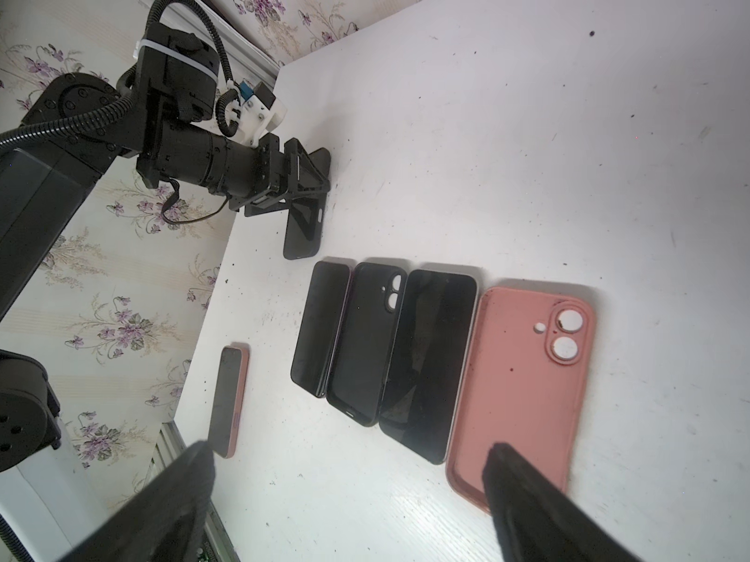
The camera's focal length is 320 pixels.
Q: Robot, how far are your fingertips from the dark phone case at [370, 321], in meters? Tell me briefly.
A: Around 0.239 meters to the dark phone case at [370, 321].
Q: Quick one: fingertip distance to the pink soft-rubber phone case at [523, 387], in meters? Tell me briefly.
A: Close to 0.185 meters.
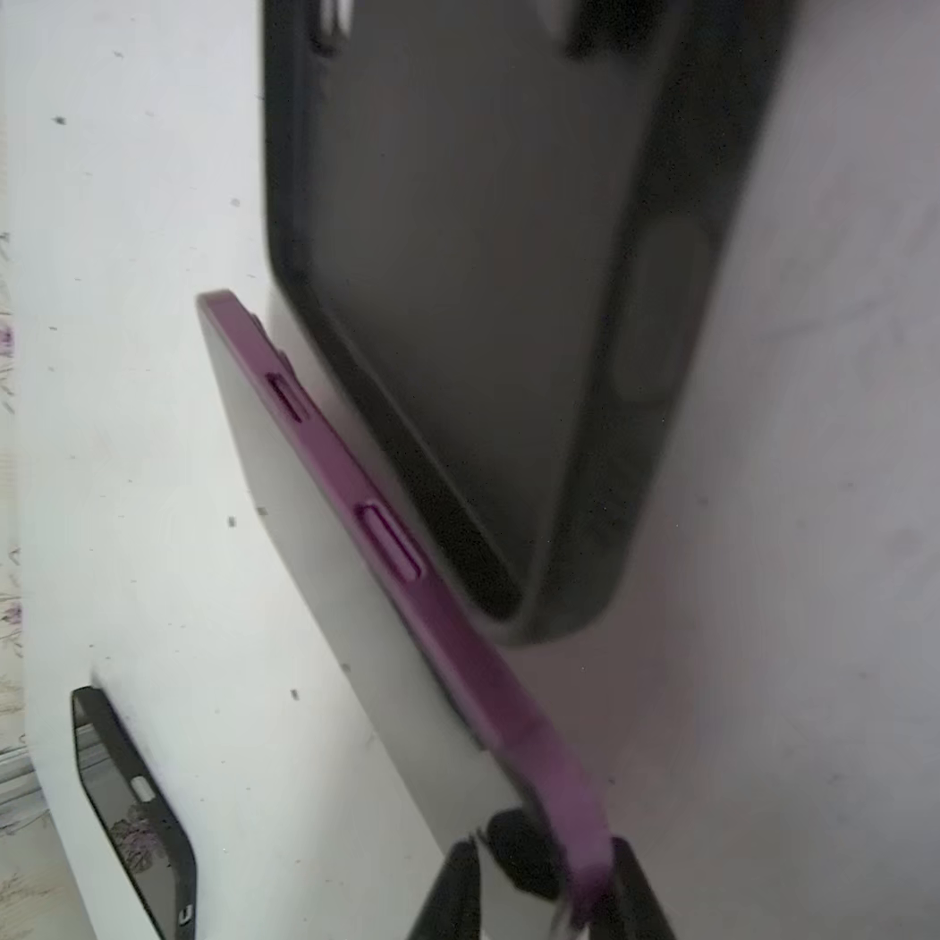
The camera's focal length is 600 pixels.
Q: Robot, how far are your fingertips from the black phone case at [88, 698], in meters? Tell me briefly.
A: Around 0.379 meters to the black phone case at [88, 698].
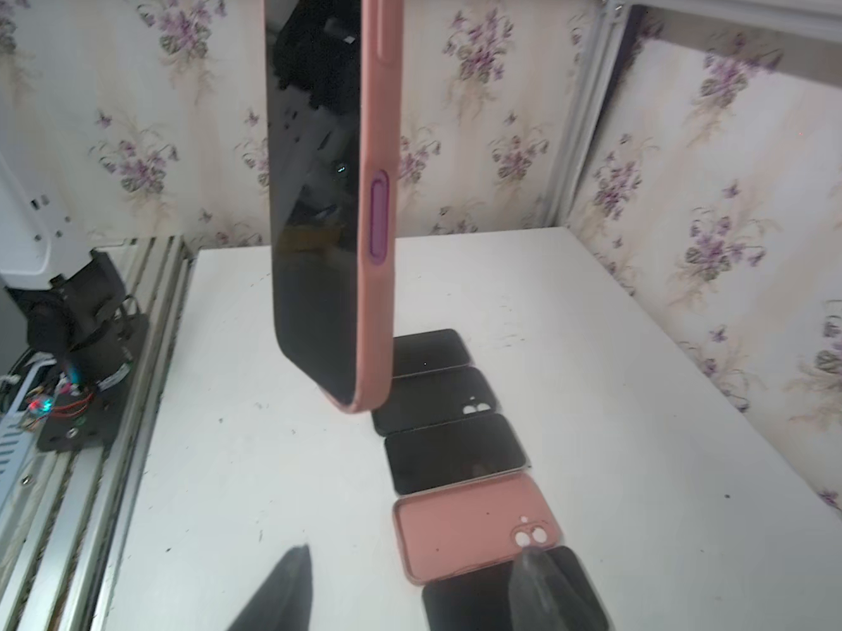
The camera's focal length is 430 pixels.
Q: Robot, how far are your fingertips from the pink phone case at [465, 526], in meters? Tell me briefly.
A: Around 0.348 meters to the pink phone case at [465, 526].
